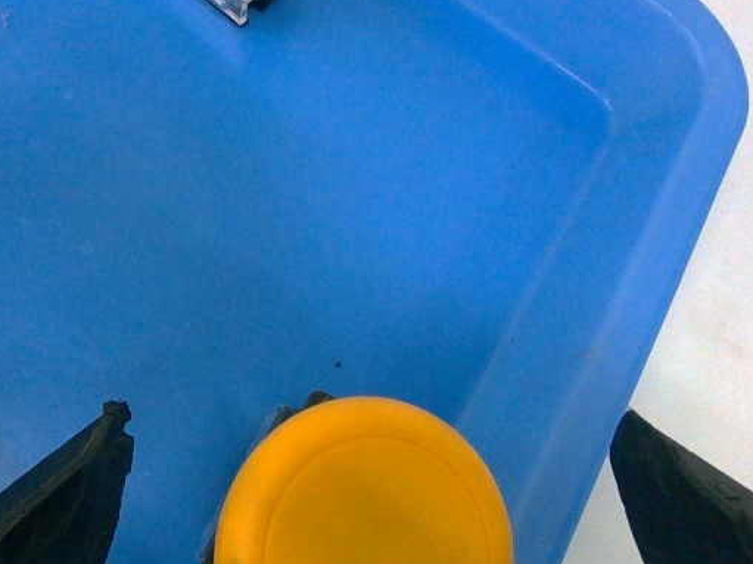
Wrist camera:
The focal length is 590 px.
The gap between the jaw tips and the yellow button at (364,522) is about 3.2 centimeters.
